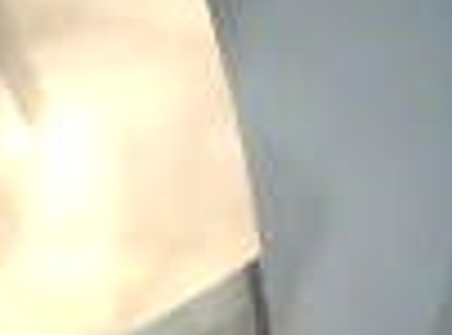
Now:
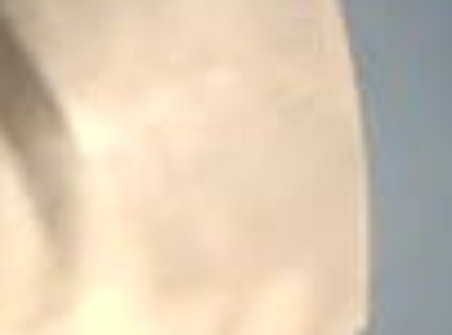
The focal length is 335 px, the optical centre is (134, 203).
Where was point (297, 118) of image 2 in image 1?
[158, 74]
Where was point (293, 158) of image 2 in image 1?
[154, 97]
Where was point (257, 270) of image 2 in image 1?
[130, 164]
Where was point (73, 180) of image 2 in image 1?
[19, 85]
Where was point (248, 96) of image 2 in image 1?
[120, 56]
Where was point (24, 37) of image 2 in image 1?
[4, 18]
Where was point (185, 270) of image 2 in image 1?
[78, 148]
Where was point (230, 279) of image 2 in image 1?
[109, 164]
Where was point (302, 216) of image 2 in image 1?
[165, 137]
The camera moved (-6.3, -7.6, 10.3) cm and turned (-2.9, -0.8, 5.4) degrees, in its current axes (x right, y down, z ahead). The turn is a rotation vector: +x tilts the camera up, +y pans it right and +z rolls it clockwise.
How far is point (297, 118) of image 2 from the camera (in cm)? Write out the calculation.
Same point in image 1: (158, 74)
Lens distortion: too large to triangulate
Depth by eye: about 14.3 cm
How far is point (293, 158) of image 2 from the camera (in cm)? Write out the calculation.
Same point in image 1: (154, 97)
Lens distortion: too large to triangulate
Depth by eye: about 14.8 cm
